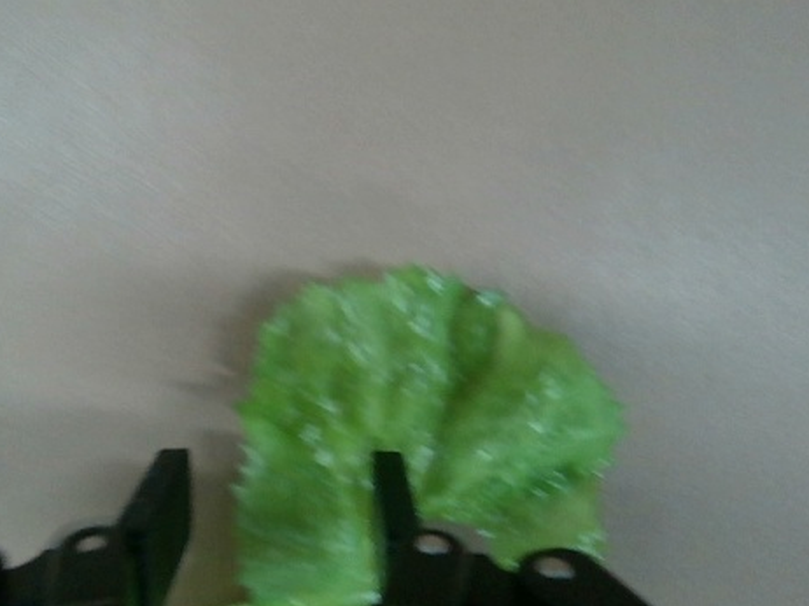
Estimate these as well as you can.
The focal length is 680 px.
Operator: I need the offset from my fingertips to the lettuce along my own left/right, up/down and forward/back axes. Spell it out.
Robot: Four centimetres to the right, then three centimetres up, then two centimetres forward.
